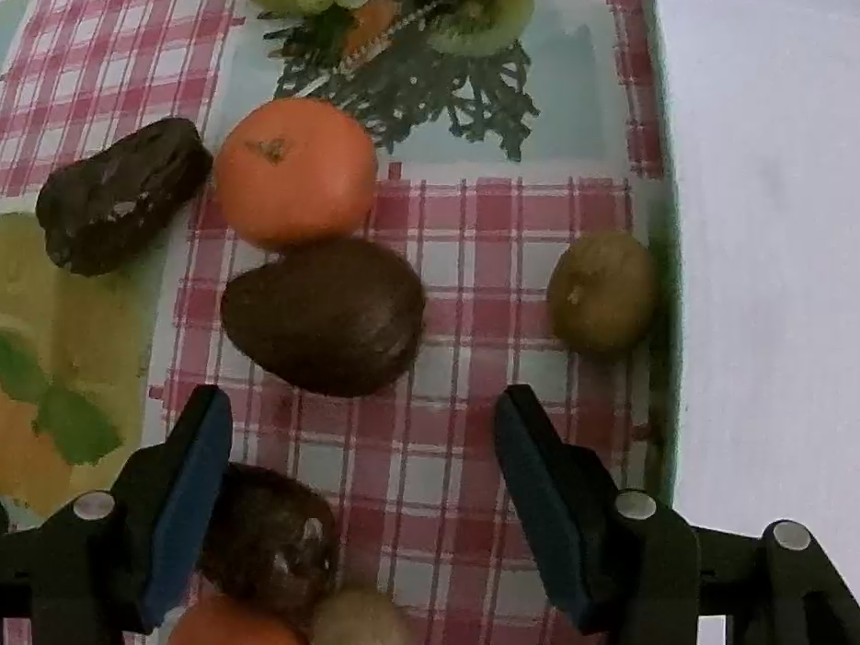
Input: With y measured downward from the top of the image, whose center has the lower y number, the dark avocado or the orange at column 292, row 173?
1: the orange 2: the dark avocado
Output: 1
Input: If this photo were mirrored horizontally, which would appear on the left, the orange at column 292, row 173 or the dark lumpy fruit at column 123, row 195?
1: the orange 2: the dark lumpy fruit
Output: 1
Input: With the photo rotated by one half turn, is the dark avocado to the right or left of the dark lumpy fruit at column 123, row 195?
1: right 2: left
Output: 2
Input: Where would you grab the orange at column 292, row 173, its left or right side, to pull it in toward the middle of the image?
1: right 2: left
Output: 1
